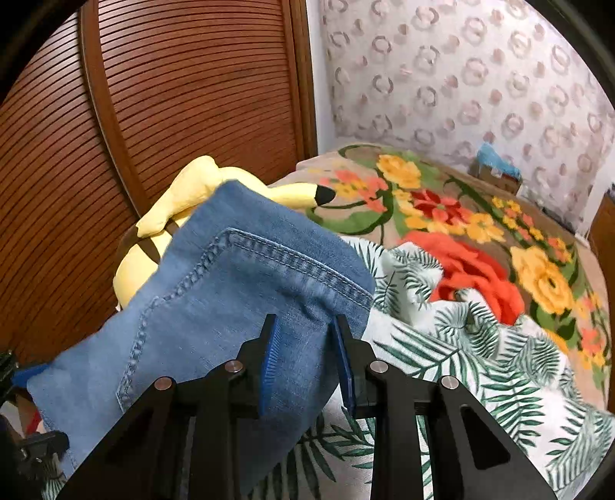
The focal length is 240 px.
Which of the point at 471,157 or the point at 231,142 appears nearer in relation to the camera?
the point at 231,142

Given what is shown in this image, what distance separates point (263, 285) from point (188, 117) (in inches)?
20.80

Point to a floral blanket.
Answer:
(461,230)

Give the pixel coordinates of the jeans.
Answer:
(215, 308)

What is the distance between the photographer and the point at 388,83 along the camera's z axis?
1112 millimetres

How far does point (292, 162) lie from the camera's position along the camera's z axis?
2.664 feet

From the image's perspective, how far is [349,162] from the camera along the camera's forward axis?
842 millimetres

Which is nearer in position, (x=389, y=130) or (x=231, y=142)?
(x=231, y=142)

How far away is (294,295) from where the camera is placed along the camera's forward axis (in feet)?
0.410

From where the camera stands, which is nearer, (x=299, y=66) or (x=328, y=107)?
(x=299, y=66)

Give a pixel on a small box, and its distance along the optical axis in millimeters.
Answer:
(496, 173), 981 millimeters

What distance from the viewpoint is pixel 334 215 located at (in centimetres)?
62.4

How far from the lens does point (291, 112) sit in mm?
695

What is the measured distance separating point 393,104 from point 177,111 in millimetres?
1360

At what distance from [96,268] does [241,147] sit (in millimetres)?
494

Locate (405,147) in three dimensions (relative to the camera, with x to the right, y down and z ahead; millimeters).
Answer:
(703, -801, 1350)

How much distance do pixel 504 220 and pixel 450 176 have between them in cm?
30.1

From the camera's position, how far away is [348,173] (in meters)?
0.781

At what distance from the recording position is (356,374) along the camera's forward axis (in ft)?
0.254

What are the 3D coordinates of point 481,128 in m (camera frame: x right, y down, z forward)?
(1.073, -0.822, 0.946)
